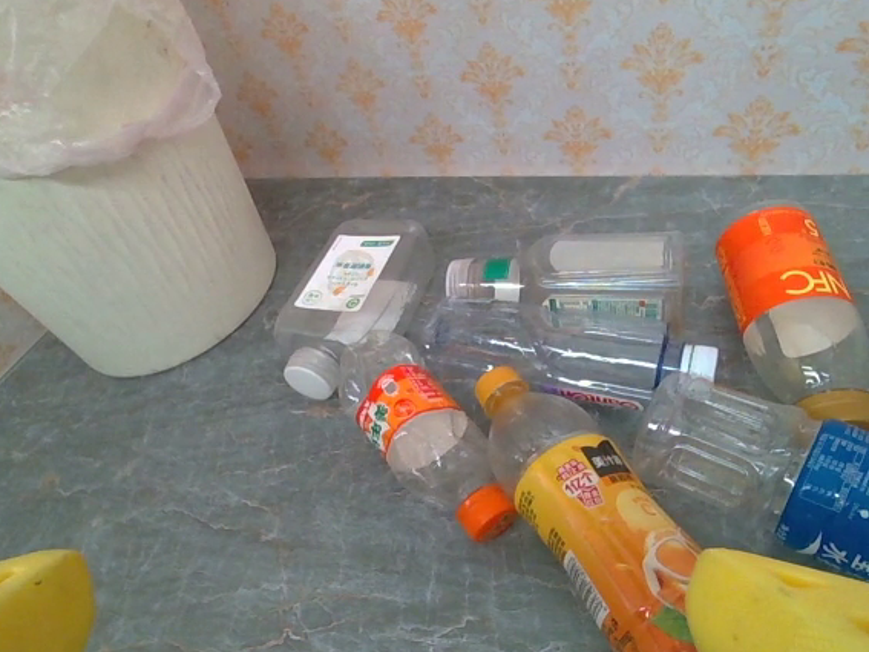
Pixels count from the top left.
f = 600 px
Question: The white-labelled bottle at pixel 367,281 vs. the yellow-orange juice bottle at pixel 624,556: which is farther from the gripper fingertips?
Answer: The white-labelled bottle

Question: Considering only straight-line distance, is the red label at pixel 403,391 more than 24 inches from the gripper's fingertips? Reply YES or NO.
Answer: NO

